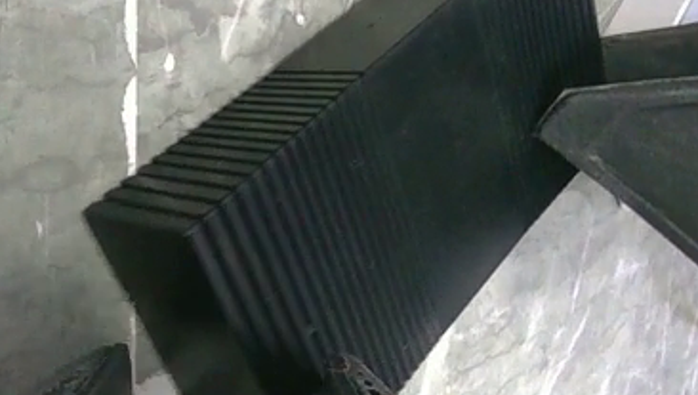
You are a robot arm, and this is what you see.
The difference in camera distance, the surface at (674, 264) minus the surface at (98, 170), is 23.5 centimeters.
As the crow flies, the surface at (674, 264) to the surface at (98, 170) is 30.1 centimeters.
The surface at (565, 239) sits 28.8 centimeters from the camera.
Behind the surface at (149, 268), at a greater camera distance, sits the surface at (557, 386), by 16.0 centimeters.
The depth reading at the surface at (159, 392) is 15.6 centimeters.
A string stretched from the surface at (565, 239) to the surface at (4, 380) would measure 20.5 centimeters.
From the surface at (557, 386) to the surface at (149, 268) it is 20.0 centimeters.
